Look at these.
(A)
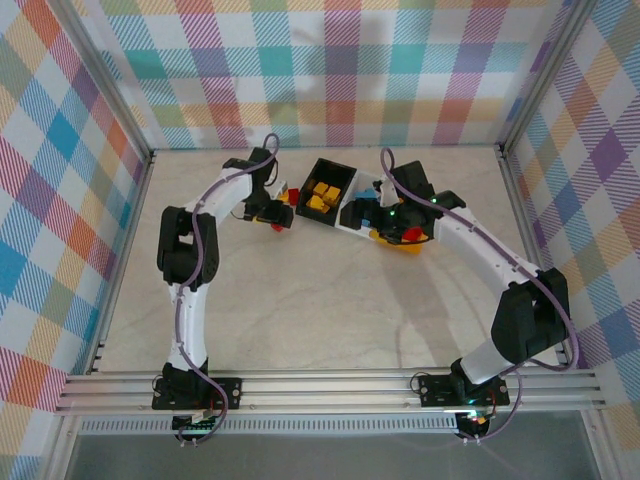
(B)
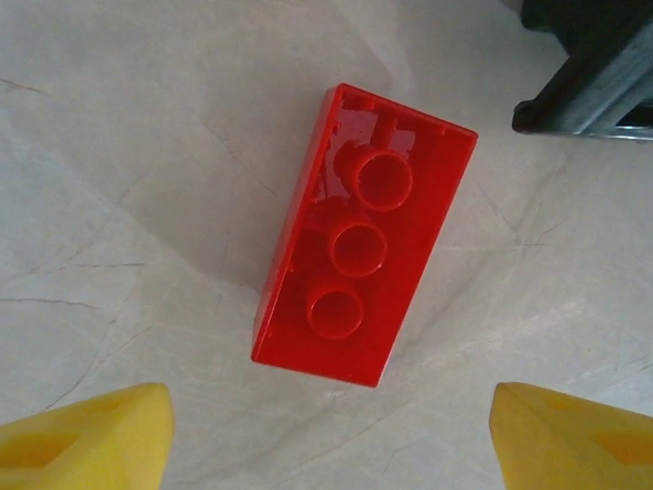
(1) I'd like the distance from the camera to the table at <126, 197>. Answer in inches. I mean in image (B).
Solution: 4.2 inches
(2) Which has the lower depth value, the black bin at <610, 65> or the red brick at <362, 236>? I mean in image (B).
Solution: the black bin
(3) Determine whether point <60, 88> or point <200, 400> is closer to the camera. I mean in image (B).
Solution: point <60, 88>
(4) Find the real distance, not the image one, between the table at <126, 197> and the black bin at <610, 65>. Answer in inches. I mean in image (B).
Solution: 4.1 inches
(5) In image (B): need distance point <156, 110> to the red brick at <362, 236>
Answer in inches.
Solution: 2.3 inches
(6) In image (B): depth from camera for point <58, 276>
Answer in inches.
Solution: 4.4 inches
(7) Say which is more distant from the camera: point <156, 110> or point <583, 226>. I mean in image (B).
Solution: point <583, 226>
